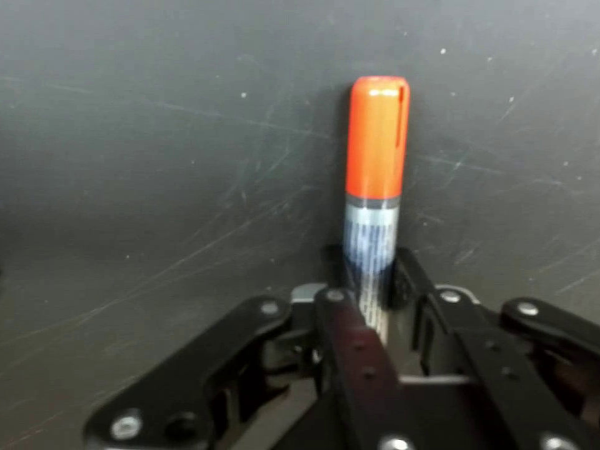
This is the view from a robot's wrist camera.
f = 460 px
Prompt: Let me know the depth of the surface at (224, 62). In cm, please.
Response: 14.6 centimeters.

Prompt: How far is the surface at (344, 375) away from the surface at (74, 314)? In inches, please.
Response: 5.2 inches.

